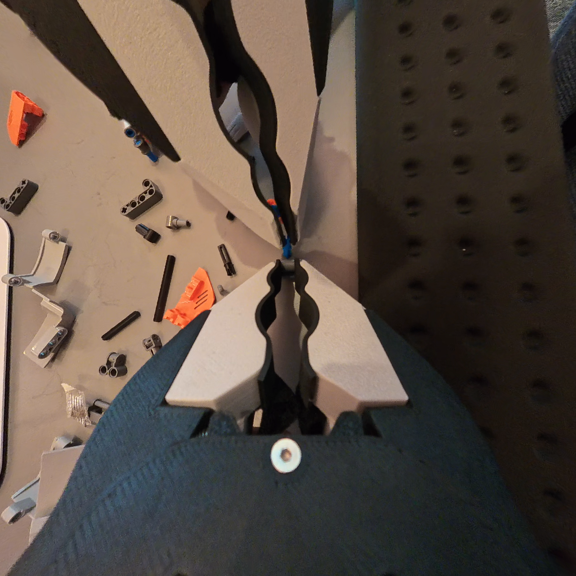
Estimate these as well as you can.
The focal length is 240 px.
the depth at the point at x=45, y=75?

approximately 224 mm

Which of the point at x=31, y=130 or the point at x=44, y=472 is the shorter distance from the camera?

the point at x=44, y=472

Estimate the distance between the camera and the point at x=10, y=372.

approximately 185 mm

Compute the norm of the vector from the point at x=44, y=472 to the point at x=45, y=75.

approximately 328 mm

